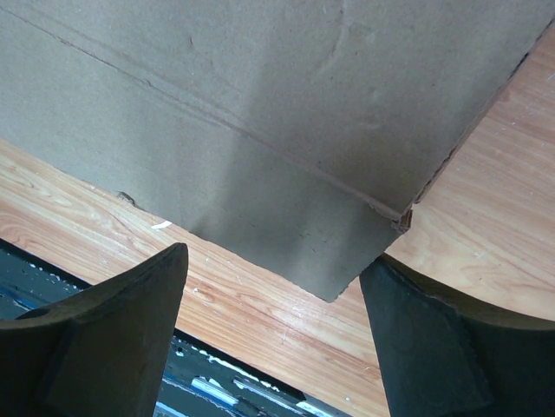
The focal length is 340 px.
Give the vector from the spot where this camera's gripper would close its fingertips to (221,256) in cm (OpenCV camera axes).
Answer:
(-3.1, 1.5, 8.7)

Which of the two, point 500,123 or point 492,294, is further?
point 492,294

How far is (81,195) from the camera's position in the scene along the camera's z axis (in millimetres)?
247

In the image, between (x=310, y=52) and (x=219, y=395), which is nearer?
(x=310, y=52)

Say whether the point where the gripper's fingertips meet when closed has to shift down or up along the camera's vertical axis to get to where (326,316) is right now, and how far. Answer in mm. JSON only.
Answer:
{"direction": "down", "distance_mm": 57}

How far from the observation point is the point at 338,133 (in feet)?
0.31

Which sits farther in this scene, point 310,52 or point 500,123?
point 500,123

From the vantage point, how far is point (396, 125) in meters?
0.09

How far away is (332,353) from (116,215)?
0.622 feet

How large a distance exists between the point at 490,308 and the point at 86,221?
10.52 inches

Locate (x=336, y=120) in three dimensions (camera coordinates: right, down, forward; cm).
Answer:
(1.6, -2.3, 9.1)

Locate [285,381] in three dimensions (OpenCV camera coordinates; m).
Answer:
(0.009, 0.149, 0.286)

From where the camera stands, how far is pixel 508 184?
160 mm

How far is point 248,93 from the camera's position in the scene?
0.315 ft

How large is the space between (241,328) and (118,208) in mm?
132

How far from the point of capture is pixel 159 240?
0.25 metres

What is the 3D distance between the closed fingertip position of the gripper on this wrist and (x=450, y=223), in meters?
0.10

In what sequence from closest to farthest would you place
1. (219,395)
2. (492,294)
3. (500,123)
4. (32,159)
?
(500,123) → (492,294) → (32,159) → (219,395)

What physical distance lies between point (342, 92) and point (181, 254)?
0.09 meters

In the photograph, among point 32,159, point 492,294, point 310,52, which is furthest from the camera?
point 32,159

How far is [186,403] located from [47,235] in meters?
0.22

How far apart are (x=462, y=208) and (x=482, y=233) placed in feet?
0.06

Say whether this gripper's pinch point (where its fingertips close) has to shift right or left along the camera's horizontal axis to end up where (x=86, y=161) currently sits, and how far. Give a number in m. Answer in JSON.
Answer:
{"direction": "left", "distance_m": 0.071}

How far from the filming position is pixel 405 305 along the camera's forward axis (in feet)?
0.32

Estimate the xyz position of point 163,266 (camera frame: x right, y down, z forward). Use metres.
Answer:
(-0.039, 0.021, 0.118)

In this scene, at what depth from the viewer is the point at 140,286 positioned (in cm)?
9.8

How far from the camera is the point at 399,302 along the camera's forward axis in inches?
3.99
